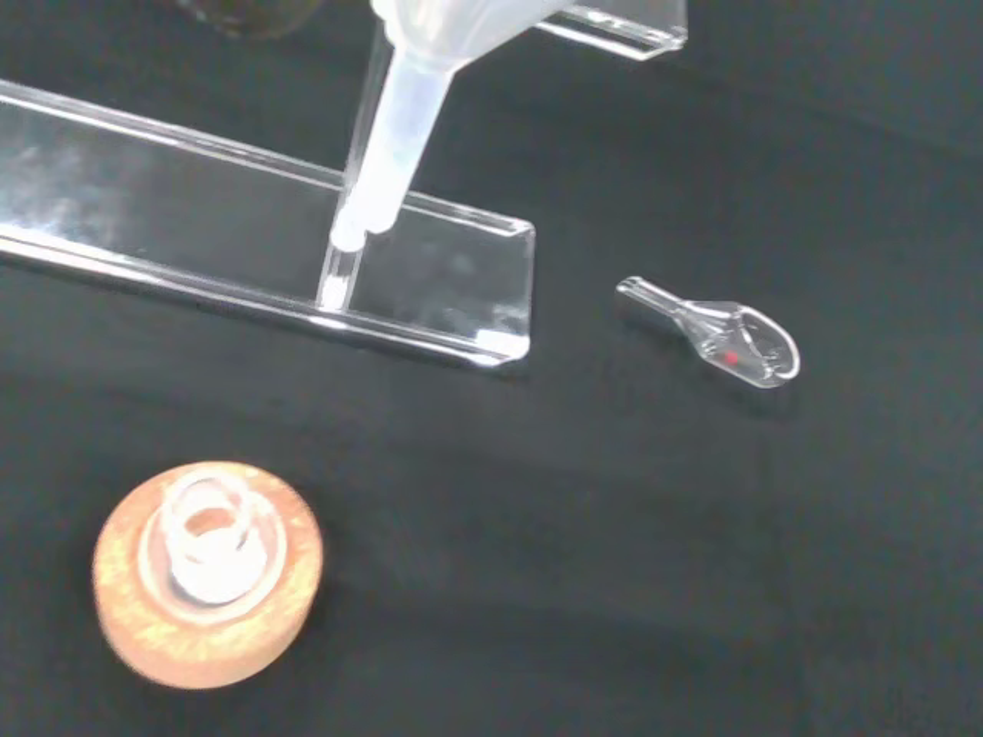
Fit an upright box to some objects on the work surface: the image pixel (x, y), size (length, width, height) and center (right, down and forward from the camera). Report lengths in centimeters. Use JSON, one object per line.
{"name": "round cork stand", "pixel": [165, 650], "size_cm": [7.8, 7.7, 3.5], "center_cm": [-10.5, 7.7, 35.2]}

